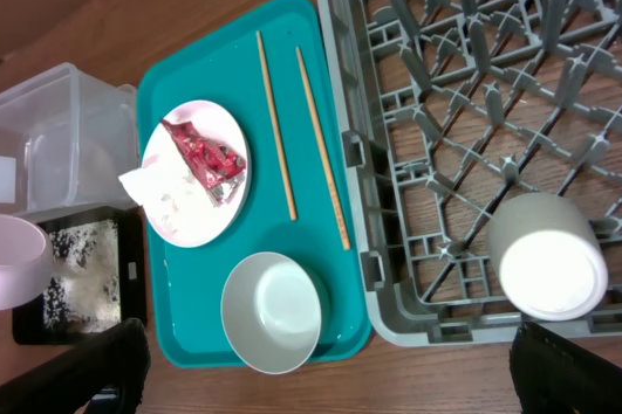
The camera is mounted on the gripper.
<question>Scanning sideways across the image, starting from which edge, left or right, would the white cup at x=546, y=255 turn up later?</question>
<answer>left</answer>
<question>If the photo were flipped vertically, which side would the white cup be on, left or right?</question>
<answer>right</answer>
